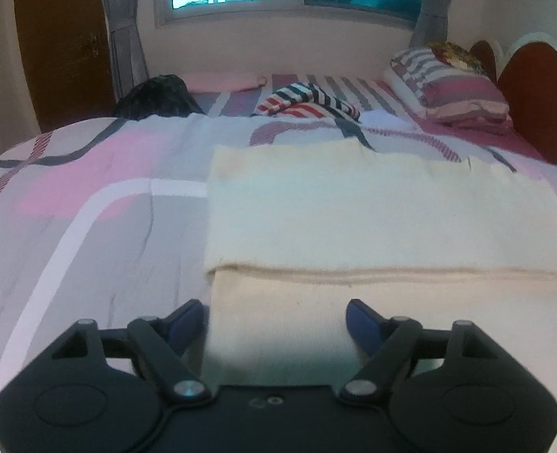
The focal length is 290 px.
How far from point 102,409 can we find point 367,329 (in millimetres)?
103

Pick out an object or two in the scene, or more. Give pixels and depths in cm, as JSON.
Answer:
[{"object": "bed", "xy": [87, 205], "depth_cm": 21.1}, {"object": "cream cloth", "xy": [381, 212], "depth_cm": 21.2}]

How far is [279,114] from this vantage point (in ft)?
2.408

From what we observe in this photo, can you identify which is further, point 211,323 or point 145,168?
point 145,168

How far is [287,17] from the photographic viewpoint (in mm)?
1347

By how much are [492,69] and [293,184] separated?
5.842 ft

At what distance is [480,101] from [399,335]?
4.479ft

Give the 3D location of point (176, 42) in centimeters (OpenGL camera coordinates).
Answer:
(-59.5, 108.7, -138.2)

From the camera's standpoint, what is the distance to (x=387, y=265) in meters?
0.171

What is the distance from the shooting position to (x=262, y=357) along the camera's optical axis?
5.04 inches

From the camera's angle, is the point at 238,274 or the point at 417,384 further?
the point at 238,274

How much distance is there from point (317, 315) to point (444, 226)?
13.4 centimetres

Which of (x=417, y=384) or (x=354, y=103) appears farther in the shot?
(x=354, y=103)

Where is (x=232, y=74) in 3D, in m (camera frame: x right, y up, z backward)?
(-0.254, 0.837, -1.435)

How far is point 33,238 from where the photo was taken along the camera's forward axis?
178 millimetres

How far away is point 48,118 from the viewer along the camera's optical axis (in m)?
1.507

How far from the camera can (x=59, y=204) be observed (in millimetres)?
211

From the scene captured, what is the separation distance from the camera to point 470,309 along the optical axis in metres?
0.146
